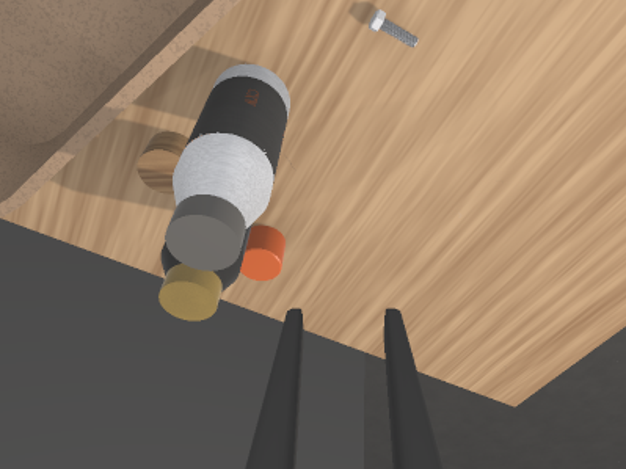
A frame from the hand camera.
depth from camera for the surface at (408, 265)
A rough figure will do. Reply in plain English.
389 mm.
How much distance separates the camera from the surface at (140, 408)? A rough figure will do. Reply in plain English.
I'd say 652 mm.
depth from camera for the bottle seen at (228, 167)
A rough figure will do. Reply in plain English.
Close to 234 mm.
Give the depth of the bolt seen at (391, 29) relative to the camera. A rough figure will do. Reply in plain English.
I'd estimate 274 mm.
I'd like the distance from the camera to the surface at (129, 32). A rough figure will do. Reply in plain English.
Estimated at 291 mm.
